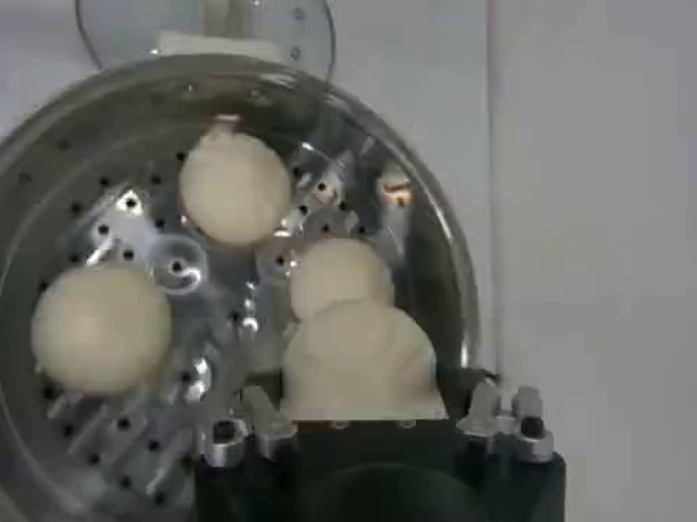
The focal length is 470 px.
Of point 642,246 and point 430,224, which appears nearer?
point 430,224

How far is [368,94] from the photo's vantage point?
578 millimetres

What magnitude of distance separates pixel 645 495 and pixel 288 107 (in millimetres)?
398

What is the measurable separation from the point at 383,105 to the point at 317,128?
271mm

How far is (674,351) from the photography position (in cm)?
36.7

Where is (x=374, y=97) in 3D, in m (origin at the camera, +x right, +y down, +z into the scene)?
(0.031, -0.201, 0.580)

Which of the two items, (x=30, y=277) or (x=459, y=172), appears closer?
(x=30, y=277)

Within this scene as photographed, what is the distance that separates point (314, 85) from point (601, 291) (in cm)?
32.6

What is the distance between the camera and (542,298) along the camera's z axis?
509 millimetres

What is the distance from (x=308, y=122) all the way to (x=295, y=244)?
8.8cm

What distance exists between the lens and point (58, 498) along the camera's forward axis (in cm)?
25.5

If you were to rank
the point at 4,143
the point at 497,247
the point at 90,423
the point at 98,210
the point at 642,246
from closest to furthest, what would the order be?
1. the point at 4,143
2. the point at 90,423
3. the point at 98,210
4. the point at 642,246
5. the point at 497,247

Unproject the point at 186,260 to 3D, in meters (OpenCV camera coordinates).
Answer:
(-0.111, 0.000, 0.319)

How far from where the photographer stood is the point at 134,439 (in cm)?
28.0

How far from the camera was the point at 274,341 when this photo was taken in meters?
0.32

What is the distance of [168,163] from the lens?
332 millimetres

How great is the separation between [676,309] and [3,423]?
1.545 feet

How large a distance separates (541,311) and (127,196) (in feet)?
1.37

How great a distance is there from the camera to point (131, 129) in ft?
1.03

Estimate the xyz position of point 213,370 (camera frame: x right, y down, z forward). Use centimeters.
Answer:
(-8.9, 7.2, 30.6)

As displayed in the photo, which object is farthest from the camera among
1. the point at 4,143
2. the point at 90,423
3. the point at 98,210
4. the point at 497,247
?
the point at 497,247

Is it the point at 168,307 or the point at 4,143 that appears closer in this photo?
the point at 4,143

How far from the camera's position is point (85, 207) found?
1.000ft
